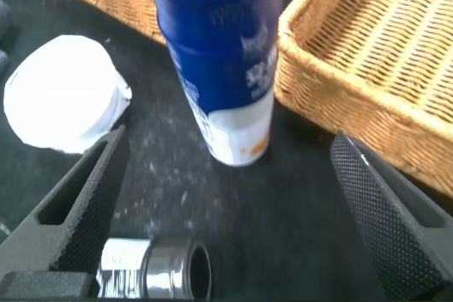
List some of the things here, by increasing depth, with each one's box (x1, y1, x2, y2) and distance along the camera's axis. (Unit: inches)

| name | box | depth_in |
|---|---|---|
| silver metal cylinder | [96, 239, 212, 299] | 6.6 |
| white round container | [3, 35, 131, 154] | 9.2 |

